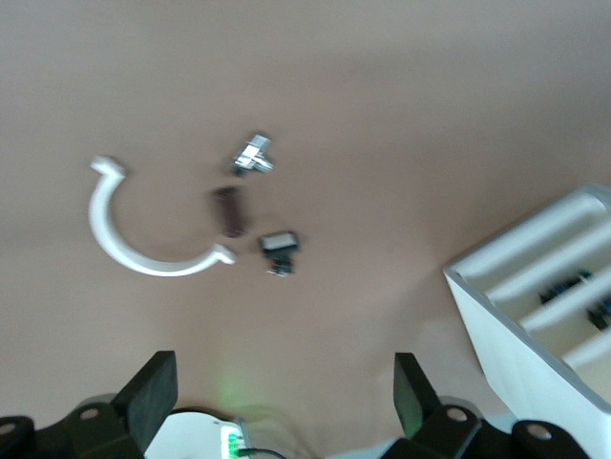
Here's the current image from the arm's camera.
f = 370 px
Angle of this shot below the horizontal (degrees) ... 61°
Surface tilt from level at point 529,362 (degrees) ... 88°
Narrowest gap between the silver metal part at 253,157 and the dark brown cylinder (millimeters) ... 23 millimeters
